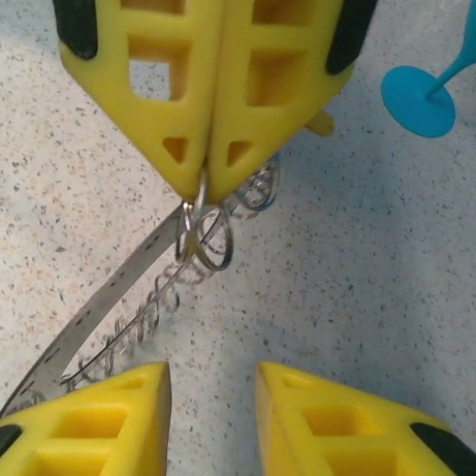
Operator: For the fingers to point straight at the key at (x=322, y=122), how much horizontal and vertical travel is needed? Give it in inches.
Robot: right 3.5, then up 0.4
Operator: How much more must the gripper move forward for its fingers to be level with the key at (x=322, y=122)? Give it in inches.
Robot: 10.1
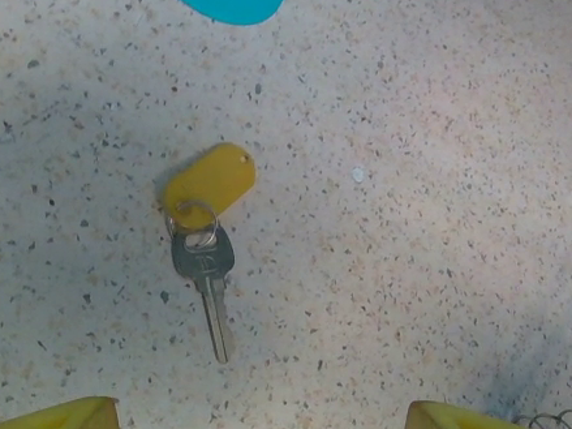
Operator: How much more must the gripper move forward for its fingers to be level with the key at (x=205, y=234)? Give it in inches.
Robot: 4.4
